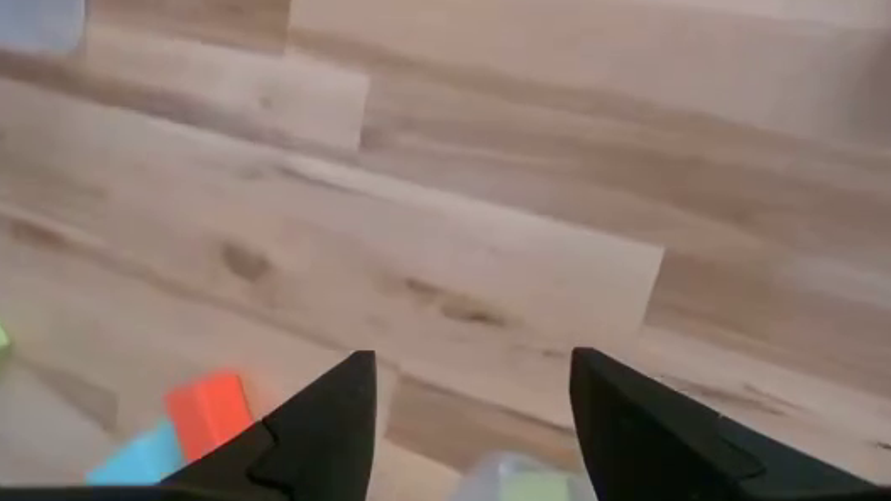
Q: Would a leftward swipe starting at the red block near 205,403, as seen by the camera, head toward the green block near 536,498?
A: No
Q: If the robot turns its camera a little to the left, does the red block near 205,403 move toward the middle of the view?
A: Yes
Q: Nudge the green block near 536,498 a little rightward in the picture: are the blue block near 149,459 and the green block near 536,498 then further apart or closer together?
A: Further apart
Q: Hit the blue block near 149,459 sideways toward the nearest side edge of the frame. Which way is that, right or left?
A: Left
